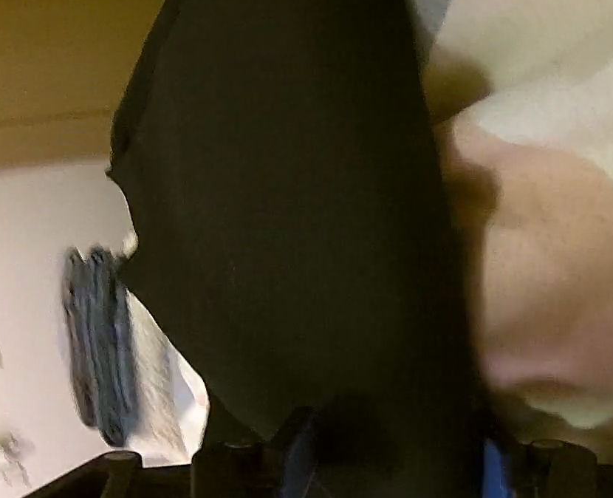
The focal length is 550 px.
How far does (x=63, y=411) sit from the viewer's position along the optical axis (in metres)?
1.58

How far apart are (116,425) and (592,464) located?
67.4 centimetres

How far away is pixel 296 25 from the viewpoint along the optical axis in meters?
0.13

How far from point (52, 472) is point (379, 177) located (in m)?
1.81

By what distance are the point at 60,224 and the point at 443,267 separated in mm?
1711

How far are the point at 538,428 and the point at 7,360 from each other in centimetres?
175.5

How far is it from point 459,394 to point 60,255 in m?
1.70

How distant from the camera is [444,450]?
12.1cm

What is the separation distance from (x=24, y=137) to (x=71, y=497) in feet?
4.82

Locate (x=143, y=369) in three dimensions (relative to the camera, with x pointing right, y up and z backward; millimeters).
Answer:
(-210, -147, -666)

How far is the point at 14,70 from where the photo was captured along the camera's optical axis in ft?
4.32

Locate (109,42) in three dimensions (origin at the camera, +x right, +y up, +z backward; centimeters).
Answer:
(-58.5, 59.4, -144.6)

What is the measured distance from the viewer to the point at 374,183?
12.3 cm

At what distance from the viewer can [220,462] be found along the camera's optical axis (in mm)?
94

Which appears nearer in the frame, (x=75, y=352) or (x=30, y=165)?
(x=75, y=352)

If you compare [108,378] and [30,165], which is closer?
[108,378]

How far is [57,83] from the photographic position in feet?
4.50

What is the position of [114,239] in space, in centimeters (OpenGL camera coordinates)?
(-61.4, 3.8, -168.3)

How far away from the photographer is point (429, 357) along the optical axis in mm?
120

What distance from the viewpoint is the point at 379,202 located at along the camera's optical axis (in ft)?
0.40
